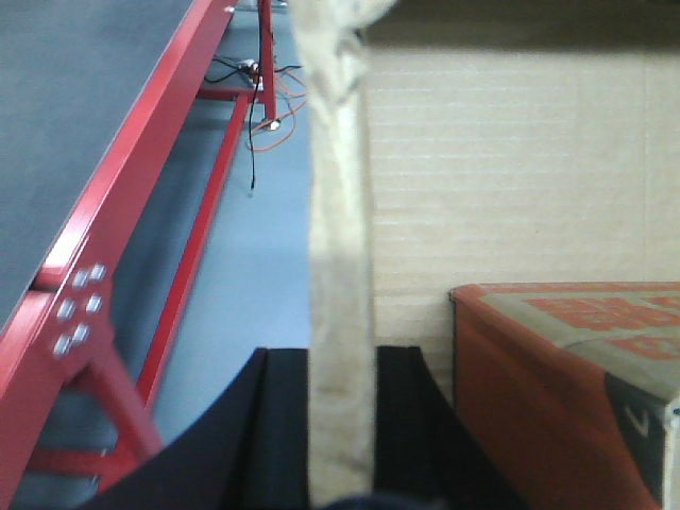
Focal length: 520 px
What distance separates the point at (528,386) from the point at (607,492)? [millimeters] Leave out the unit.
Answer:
39
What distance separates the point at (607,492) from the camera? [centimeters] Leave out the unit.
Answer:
15.0
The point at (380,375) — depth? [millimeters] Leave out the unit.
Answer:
94
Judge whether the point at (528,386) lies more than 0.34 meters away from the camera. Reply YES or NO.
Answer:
NO
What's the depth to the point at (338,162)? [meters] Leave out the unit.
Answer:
0.077
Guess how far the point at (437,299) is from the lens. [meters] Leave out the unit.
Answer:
0.252
